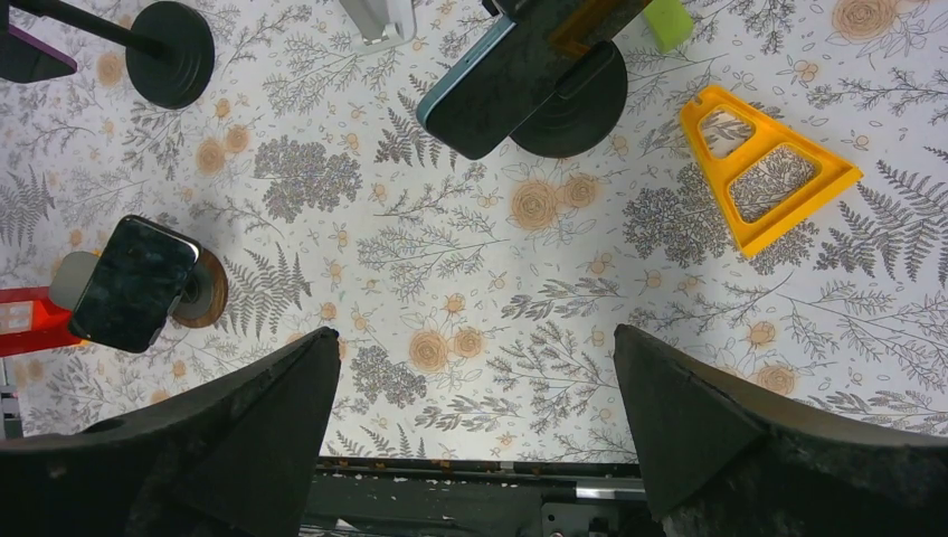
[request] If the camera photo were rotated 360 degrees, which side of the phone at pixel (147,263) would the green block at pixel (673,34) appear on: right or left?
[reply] right
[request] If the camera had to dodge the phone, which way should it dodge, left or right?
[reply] right
